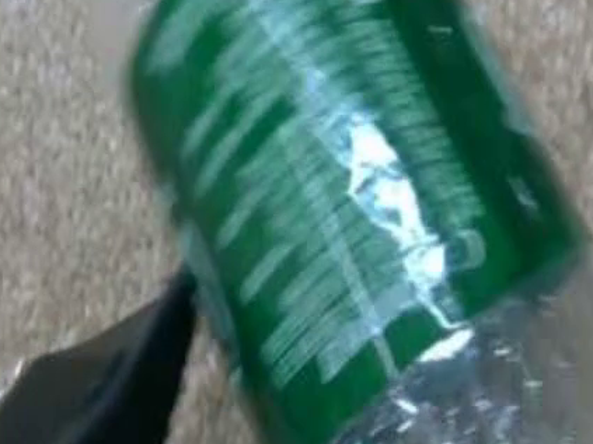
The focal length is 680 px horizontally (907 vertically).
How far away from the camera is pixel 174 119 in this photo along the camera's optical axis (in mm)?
116

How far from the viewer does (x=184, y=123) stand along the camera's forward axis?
0.12 metres

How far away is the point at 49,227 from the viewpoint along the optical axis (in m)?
0.16

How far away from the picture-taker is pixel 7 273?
0.16 metres

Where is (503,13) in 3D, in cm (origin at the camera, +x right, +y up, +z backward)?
(5.3, 4.0, -17.3)

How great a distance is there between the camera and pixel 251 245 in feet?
0.35

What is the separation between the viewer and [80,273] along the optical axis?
158mm

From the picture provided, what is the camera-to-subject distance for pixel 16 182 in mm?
166

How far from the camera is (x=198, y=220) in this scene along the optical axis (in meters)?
0.11

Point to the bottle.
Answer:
[393, 285]
